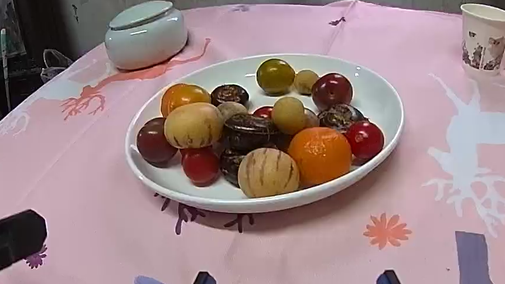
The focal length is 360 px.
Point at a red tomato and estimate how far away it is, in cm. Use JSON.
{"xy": [200, 164], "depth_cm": 27.1}
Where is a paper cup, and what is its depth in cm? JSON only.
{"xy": [486, 26], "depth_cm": 35.8}
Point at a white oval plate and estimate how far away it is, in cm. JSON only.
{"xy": [376, 98], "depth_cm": 34.4}
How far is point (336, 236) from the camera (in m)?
0.25
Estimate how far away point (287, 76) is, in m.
0.37
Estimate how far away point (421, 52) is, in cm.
45.3
